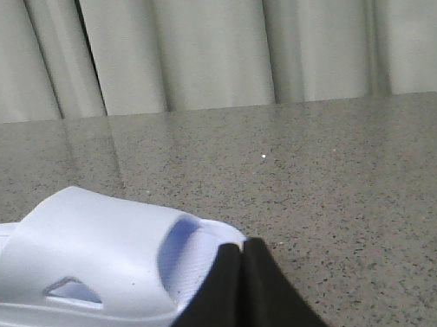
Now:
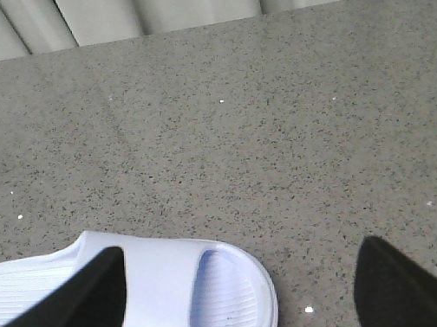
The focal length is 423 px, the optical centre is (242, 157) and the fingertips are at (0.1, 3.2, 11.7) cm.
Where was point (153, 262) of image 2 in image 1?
[126, 215]
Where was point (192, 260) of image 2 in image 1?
[169, 219]
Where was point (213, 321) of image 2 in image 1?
[185, 279]
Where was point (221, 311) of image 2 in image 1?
[194, 272]
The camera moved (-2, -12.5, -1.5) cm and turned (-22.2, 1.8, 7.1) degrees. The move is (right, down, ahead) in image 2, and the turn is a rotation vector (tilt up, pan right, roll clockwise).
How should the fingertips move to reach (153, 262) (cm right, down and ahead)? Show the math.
In image 1: (126, 215)
Lens distortion: small
With the camera's turn undone = (126, 215) rotated by (22.2, -1.8, -7.1) degrees = (107, 64)
Disparity in y = 64 − 262 = -198 px
Pixels from centre = 64 − 157 = -93 px
Depth = (focal length × move down − pixels from centre × move ahead) / disparity = (423 × (-12.5) − (-93) × (-1.5)) / (-198) = (-5287.5 − 139.5) / (-198) = -5427 / (-198) = 27.4 cm
Right of the camera = (x − centre x) × depth / focal length = (153 − 242) × 27.4 / 423 = -5.8 cm
Down from the camera = (y − centre y) × depth / focal length = (262 − 157) × 27.4 / 423 = 6.8 cm
Offset = (right, down, depth) − fingertips = (-5.8, 6.8, 27.4) − (0.1, 3.2, 11.7) = (-5.9, 3.6, 15.7) cm
Is that point where the fingertips would close? no
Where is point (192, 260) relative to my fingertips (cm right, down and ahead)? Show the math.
In image 1: (169, 219)
Lens distortion: small
With the camera's turn undone = (169, 219) rotated by (22.2, -1.8, -7.1) degrees = (152, 63)
Disparity in y = 63 − 260 = -197 px
Pixels from centre = 63 − 157 = -94 px
Depth = (focal length × move down − pixels from centre × move ahead) / disparity = (423 × (-12.5) − (-94) × (-1.5)) / (-197) = (-5287.5 − 141) / (-197) = -5428.5 / (-197) = 27.6 cm
Right of the camera = (x − centre x) × depth / focal length = (192 − 242) × 27.6 / 423 = -3.3 cm
Down from the camera = (y − centre y) × depth / focal length = (260 − 157) × 27.6 / 423 = 6.7 cm
Offset = (right, down, depth) − fingertips = (-3.3, 6.7, 27.6) − (0.1, 3.2, 11.7) = (-3.4, 3.5, 15.9) cm
Is that point where the fingertips would close? no
